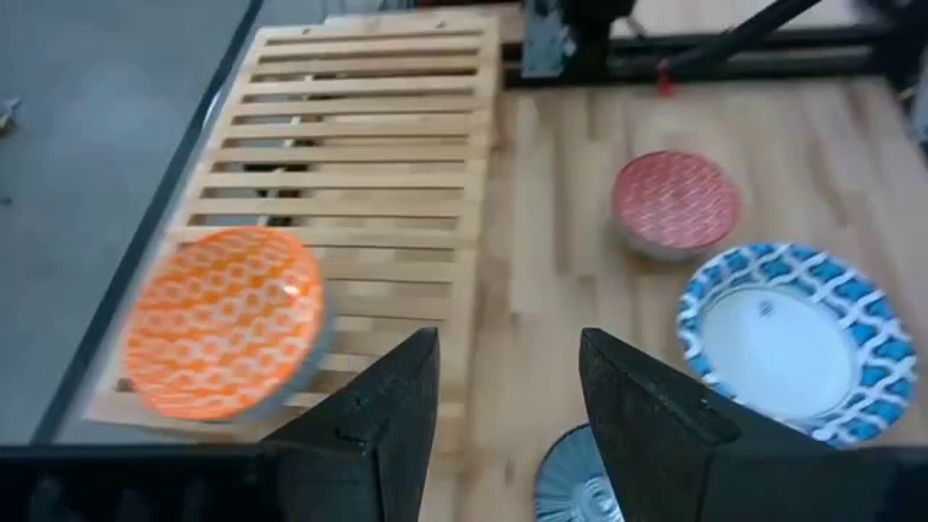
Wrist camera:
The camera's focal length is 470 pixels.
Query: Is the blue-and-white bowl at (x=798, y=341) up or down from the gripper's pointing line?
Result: down
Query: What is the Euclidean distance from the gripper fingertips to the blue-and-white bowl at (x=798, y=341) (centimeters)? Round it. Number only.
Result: 44
